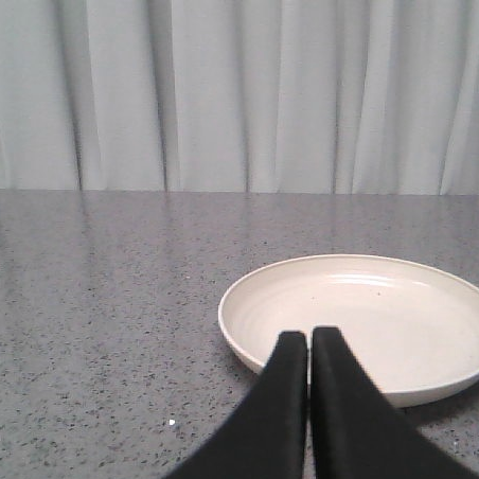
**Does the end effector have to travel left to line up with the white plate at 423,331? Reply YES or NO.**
NO

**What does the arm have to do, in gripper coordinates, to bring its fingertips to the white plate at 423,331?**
right by 88 millimeters, down by 133 millimeters, forward by 223 millimeters

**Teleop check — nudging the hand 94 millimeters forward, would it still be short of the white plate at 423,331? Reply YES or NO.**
YES

